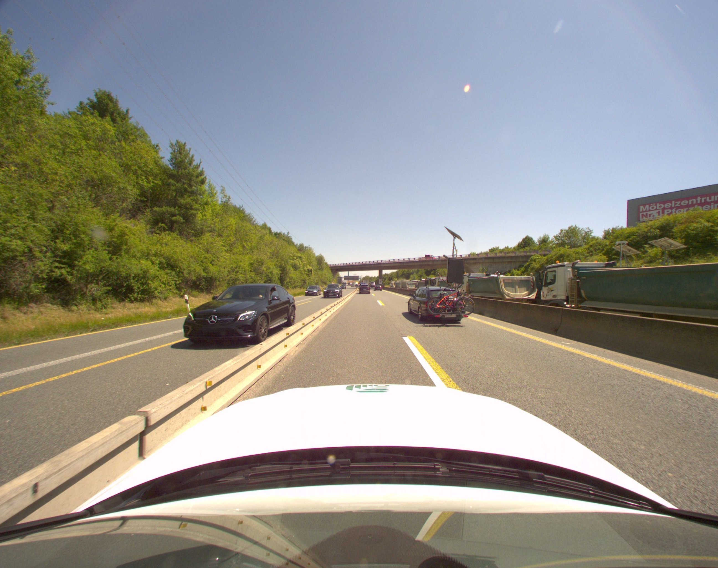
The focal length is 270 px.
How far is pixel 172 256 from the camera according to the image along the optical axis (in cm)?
1800

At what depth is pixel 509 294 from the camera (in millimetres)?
18515

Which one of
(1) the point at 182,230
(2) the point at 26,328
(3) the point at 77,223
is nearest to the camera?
(2) the point at 26,328

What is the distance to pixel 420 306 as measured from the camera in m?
11.2

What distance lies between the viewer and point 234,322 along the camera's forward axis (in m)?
7.51

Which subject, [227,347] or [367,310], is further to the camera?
[367,310]

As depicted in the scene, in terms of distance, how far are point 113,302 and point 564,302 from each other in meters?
22.1

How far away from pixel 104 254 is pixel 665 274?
71.0 feet

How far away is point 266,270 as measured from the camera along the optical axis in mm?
35350

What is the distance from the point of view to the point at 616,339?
634 centimetres

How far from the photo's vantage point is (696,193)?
6271cm

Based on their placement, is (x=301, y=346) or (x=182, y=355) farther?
(x=301, y=346)

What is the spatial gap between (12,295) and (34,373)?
9.71m

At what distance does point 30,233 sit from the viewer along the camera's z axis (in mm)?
9621

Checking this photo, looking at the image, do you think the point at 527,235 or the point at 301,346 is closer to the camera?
the point at 301,346

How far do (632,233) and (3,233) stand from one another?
59.3 m

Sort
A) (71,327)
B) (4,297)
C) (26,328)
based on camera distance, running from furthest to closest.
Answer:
(4,297) → (71,327) → (26,328)

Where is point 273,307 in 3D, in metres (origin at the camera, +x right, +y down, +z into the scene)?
(-2.71, 0.75, 8.07)

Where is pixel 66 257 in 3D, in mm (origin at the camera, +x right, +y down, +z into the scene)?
(-13276, -1086, 11999)

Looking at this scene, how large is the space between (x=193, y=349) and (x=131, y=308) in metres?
11.1

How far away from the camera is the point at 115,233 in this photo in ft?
44.0

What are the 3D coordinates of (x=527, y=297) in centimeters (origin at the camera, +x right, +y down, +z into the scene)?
(1108, 102, 1817)

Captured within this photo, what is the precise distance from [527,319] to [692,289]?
4.18 meters
